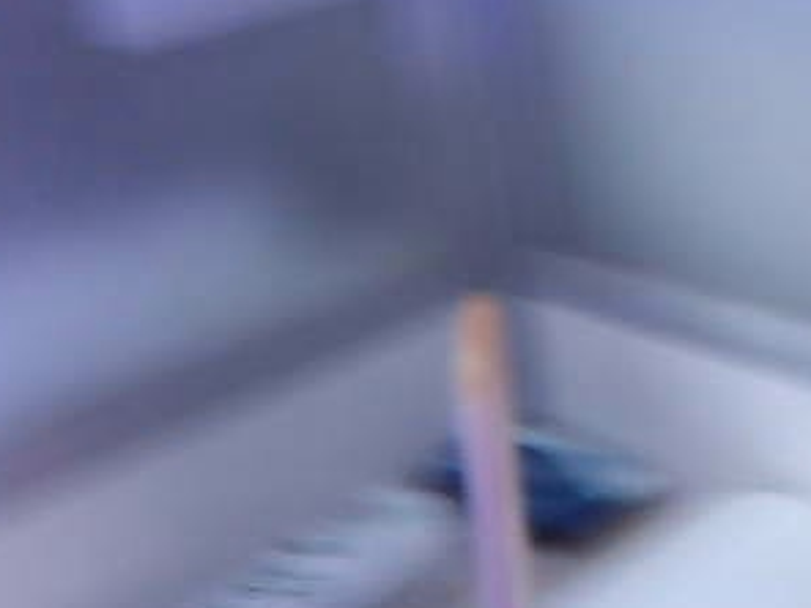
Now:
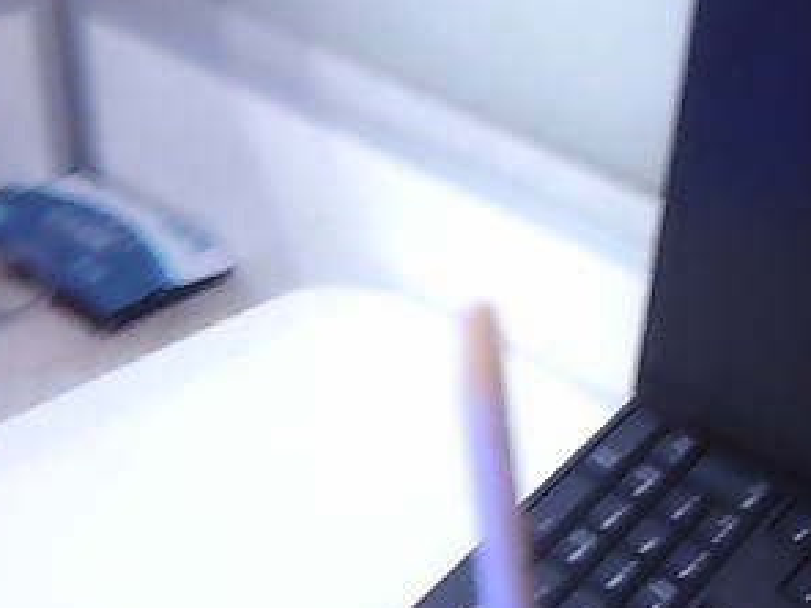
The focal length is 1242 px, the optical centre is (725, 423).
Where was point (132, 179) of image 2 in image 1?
[578, 424]
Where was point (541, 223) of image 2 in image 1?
out of view
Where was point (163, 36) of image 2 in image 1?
[596, 306]
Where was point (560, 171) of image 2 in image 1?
out of view
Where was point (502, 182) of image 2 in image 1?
out of view
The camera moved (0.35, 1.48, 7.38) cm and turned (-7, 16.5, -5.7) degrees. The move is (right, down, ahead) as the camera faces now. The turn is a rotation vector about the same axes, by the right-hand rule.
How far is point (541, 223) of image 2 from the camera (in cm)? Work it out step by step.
Match in image 1: out of view, so can't triangulate
Depth ~ 59.3 cm
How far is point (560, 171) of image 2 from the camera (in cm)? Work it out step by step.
Match in image 1: out of view, so can't triangulate
Depth ~ 58.3 cm
